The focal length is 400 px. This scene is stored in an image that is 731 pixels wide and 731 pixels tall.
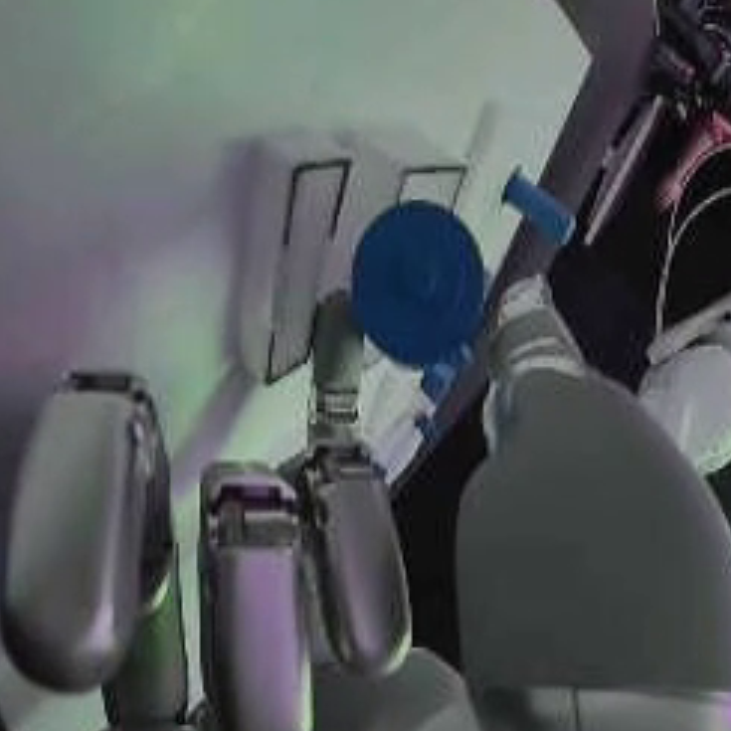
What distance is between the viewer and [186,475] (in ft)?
0.410

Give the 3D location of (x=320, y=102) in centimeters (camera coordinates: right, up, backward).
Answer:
(-1.2, 5.2, -9.2)

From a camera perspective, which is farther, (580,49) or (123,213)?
(580,49)

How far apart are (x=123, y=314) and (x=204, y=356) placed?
1.17 inches

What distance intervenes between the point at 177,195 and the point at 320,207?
3.4 centimetres

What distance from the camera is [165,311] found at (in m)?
0.088

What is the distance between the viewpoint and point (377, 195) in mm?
105

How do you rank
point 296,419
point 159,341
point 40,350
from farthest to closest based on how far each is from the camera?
1. point 296,419
2. point 159,341
3. point 40,350

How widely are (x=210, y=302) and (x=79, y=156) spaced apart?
47 mm

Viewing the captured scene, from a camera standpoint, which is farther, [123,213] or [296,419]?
[296,419]

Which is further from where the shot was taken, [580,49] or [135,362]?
[580,49]

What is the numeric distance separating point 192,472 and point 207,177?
0.265 ft

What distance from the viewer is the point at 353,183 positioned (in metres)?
0.098

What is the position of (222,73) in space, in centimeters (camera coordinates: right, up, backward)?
(-2.8, 4.6, -6.9)

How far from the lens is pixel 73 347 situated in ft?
0.233

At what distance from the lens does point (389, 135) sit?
0.385 ft

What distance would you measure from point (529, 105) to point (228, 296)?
0.600 ft

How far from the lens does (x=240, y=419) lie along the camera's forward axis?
13.6 centimetres

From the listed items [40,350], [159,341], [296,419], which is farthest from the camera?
[296,419]

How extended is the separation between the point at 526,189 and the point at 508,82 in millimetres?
57

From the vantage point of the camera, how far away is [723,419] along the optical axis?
242mm

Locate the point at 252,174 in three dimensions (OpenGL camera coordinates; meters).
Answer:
(-0.026, 0.035, -0.088)

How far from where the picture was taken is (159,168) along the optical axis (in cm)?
6.9
